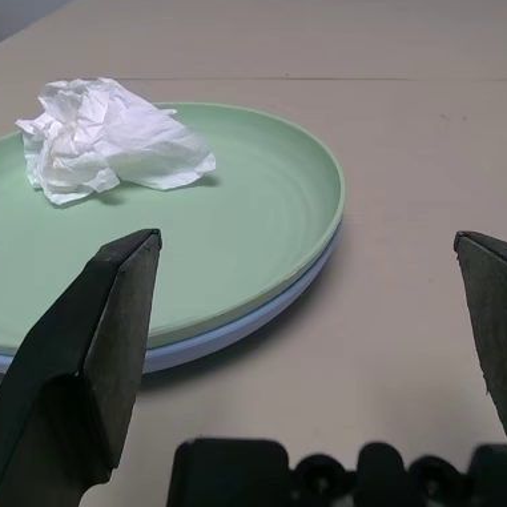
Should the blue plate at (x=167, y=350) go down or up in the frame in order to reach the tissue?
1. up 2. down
1

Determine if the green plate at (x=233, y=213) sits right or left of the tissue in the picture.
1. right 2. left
1

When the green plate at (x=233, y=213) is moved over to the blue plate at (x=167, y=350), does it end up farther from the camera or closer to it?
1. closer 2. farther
1

